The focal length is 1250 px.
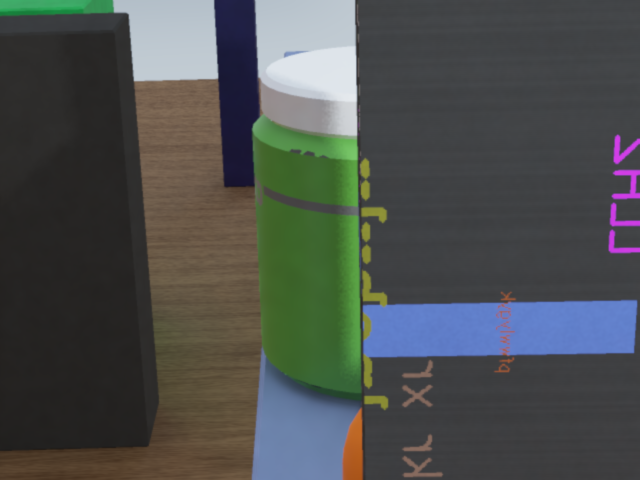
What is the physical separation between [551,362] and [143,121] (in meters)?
4.142

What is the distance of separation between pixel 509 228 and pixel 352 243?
201 millimetres

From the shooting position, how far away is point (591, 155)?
0.659 feet

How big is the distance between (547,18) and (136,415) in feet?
6.591

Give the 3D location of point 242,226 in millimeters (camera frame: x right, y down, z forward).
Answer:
(-201, -35, 3238)

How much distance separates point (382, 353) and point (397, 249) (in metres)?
0.019

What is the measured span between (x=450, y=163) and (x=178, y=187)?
3.395 metres

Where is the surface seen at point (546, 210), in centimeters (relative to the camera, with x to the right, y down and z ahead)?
(3.7, -0.5, 20.4)

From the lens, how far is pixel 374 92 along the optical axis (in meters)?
0.198

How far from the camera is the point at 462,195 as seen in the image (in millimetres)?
203

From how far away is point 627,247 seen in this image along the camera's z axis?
206 mm

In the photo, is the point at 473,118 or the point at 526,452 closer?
the point at 473,118

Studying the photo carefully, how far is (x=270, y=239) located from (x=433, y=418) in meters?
0.215

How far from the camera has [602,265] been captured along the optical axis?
0.207 meters

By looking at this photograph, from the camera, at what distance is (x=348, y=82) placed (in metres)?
0.409

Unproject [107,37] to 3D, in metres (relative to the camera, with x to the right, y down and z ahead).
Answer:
(-0.326, -0.311, 1.919)

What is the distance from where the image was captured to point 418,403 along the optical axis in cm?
21.7

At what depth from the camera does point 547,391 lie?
215 mm

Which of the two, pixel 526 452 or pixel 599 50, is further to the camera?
pixel 526 452

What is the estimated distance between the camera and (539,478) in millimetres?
221
